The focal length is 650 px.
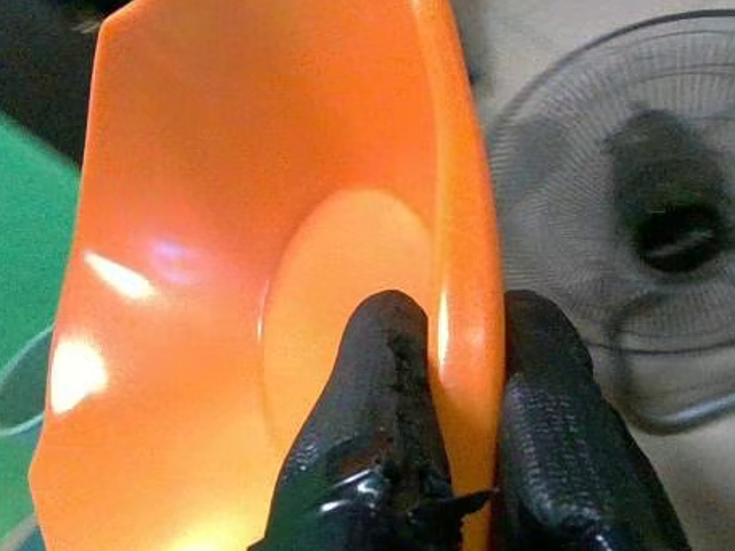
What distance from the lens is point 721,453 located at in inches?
32.57

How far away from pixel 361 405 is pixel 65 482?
0.553 ft

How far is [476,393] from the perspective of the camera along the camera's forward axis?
0.070 meters

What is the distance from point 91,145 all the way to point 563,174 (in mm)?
636

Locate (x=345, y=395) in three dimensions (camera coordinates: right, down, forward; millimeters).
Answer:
(-2, 13, 70)

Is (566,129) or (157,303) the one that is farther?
(566,129)

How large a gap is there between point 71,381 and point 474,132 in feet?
0.584

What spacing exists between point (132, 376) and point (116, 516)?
0.041 m

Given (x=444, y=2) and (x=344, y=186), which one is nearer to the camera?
(x=444, y=2)

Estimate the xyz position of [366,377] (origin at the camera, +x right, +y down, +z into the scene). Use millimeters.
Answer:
(0, 11, 70)

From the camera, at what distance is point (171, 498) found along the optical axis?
19.5 centimetres

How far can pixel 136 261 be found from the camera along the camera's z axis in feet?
0.705

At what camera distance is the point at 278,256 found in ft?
0.638

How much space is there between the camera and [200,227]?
8.16 inches

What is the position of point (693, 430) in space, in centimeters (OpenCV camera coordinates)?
(43.6, 20.8, 85.8)

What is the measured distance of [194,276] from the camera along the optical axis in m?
0.210

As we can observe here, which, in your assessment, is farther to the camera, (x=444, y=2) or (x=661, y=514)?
(x=444, y=2)

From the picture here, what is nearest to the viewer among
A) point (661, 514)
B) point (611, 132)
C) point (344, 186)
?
point (661, 514)

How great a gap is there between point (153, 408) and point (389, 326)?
0.150 m

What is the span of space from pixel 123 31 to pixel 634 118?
672mm

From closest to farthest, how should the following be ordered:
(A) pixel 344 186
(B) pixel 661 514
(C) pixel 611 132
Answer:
(B) pixel 661 514, (A) pixel 344 186, (C) pixel 611 132

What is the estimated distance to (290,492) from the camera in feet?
0.211

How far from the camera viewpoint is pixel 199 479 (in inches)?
7.65
